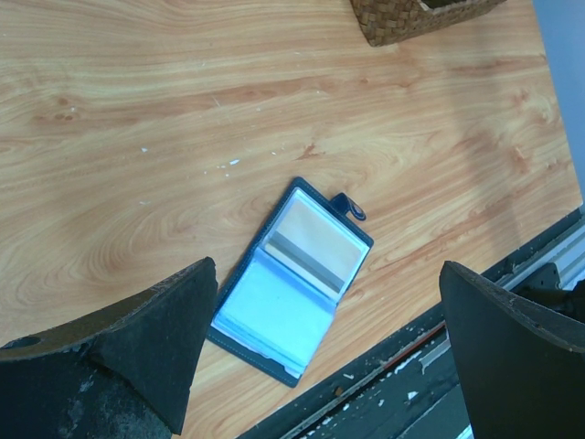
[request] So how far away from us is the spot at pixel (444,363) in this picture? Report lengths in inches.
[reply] 17.1 inches
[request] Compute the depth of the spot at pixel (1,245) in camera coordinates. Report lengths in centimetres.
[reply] 26.2 centimetres
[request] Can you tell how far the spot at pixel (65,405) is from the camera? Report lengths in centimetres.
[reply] 6.8 centimetres
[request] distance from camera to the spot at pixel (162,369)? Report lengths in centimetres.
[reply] 10.6 centimetres
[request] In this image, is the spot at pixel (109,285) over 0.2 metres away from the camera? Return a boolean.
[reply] True
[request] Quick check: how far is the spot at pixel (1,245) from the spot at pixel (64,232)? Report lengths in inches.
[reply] 1.3 inches
